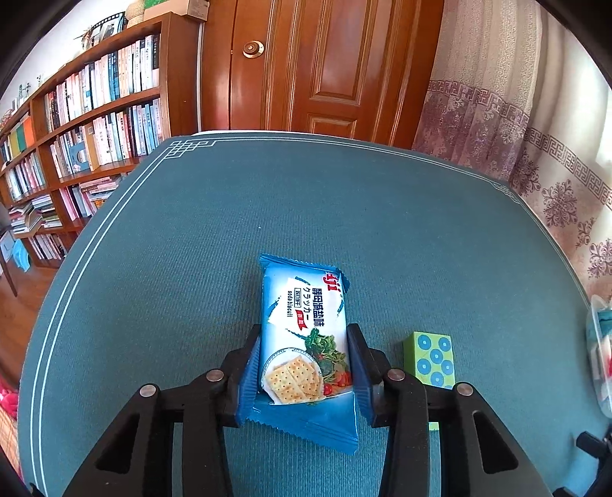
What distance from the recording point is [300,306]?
11.9cm

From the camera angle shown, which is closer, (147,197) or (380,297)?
(380,297)

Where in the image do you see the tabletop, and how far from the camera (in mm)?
[191,267], 156 mm

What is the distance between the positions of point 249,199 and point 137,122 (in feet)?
2.513

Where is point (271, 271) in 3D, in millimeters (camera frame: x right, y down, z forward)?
(-21, 1, 132)

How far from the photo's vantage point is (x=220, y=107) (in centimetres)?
68.2

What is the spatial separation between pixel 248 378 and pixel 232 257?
0.343 ft

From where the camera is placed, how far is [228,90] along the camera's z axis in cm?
63.1

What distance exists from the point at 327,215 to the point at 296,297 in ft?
0.364

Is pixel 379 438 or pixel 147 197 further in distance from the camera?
pixel 147 197

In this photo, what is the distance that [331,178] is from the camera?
10.13 inches

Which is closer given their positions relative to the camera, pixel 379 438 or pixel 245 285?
pixel 379 438

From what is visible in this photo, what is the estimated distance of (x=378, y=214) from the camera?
0.222 meters

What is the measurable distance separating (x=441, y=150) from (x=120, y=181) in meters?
1.153

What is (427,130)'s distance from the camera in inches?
24.36

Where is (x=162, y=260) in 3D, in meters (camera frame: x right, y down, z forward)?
(-0.112, -0.007, 0.157)

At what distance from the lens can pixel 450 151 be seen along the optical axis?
50.8 cm

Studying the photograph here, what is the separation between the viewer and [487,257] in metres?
0.206
